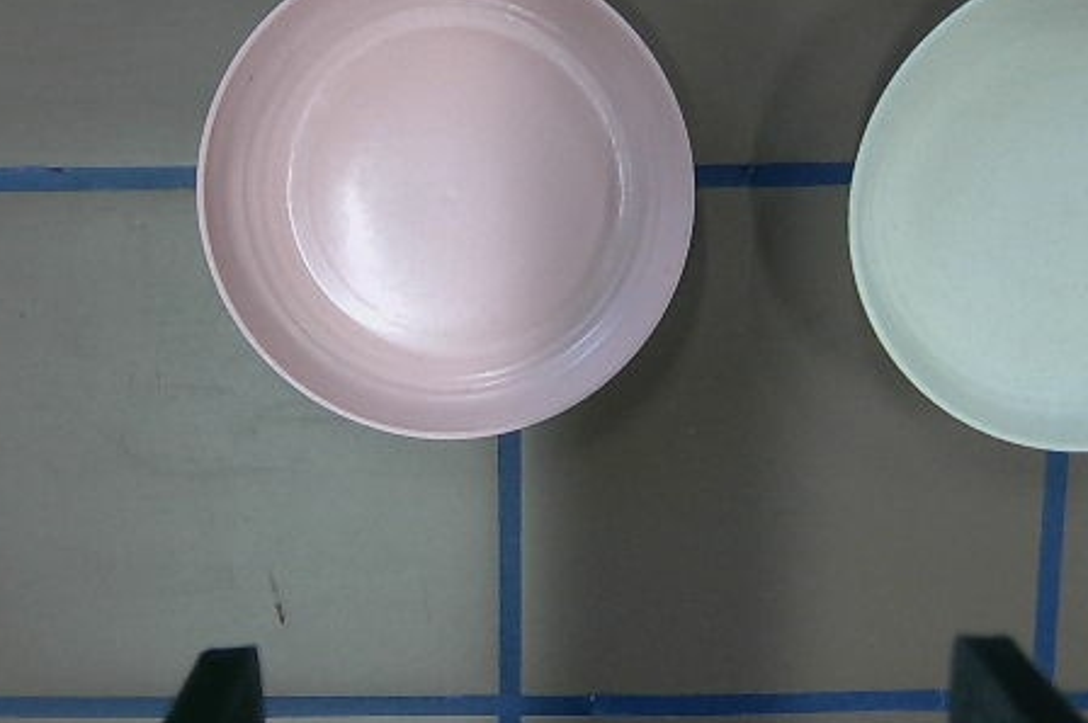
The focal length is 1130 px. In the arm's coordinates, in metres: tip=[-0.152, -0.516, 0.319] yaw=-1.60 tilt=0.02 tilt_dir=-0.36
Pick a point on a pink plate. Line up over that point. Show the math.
Pink plate: pixel (445, 188)
Where the gripper would land: (540, 328)
Error right in the picture ~ -0.039 m
Error up in the picture ~ 0.061 m
Picture right, in the arm's axes = (cos(yaw), sin(yaw)) = (cos(-1.60), sin(-1.60)) = (-0.029, -1.000)
Picture up, in the arm's axes = (-sin(yaw), cos(yaw)) = (1.000, -0.029)
Move = error right * picture right + error up * picture up = -0.039 * (-0.029, -1.000) + 0.061 * (1.000, -0.029) = (0.062, 0.037) m
Goal = tip + move = (-0.152, -0.516) + (0.062, 0.037) = (-0.090, -0.479) m
Distance to move = sqrt(0.062**2 + 0.037**2) = 0.072 m
Lined up before the move (within 0.02 m)? 0.072 >= 0.02, so no
